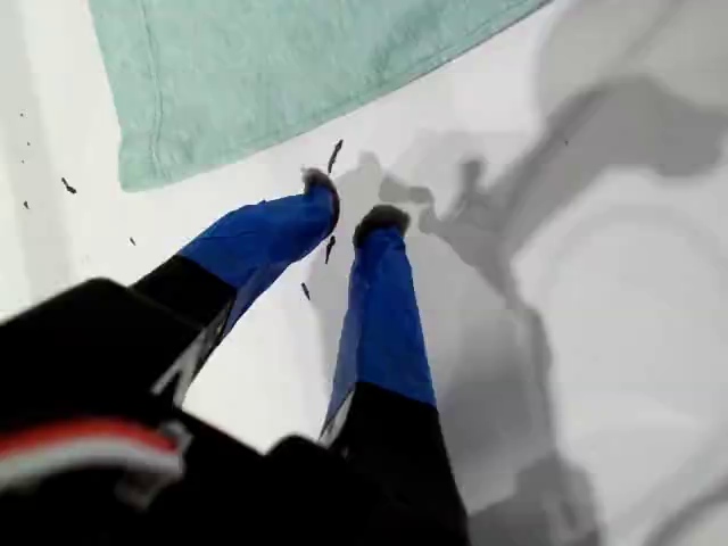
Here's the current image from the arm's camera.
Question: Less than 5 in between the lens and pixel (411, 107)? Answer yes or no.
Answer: No

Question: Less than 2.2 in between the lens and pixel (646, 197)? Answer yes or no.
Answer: No

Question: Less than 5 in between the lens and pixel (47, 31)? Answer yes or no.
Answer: No

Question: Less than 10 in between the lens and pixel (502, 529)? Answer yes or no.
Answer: Yes

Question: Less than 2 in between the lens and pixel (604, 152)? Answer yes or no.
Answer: No

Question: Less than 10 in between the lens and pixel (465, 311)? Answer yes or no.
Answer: Yes

